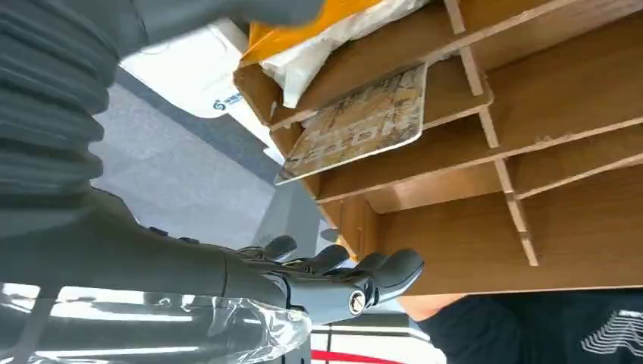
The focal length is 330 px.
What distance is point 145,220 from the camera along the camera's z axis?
9.110 ft
